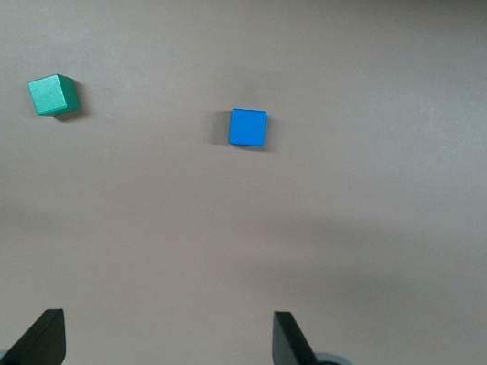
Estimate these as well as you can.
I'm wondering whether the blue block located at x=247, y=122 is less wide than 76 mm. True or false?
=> True
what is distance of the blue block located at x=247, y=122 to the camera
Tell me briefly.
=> Roughly 497 mm from the viewpoint.
